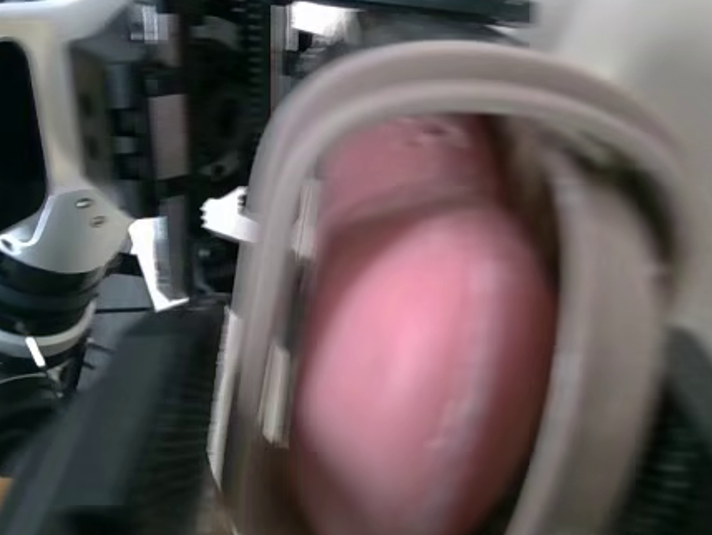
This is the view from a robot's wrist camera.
Roughly how far is the surface at (623, 188) from the pink soap bar at (425, 368) in the actual scene? Tell me briefly. Answer: Somewhere around 0.03 m.
For this image, determine the depth of the pink soap bar at (425, 368). Tell me briefly. Answer: 0.06 m, roughly.
How far off is the surface at (638, 444) from the surface at (173, 35)? Tell me briefly. Answer: About 0.11 m apart.
